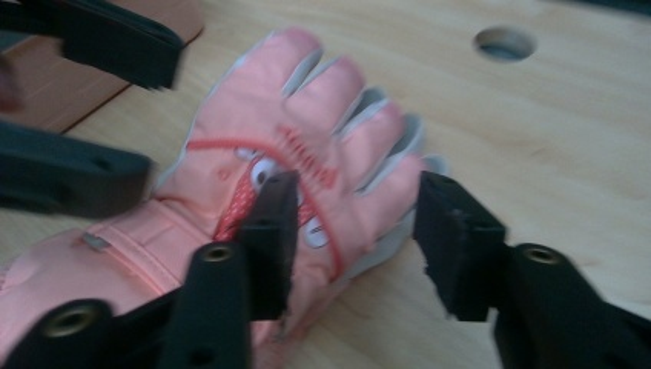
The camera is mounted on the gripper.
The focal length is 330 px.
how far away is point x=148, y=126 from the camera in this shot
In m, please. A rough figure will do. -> About 0.27 m.
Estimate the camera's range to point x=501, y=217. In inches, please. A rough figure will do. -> About 8 in.
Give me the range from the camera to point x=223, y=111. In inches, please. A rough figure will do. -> About 5 in.
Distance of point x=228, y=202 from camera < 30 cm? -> Yes.
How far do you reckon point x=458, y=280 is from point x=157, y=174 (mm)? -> About 230 mm.
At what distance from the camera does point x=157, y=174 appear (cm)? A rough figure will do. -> About 24 cm.
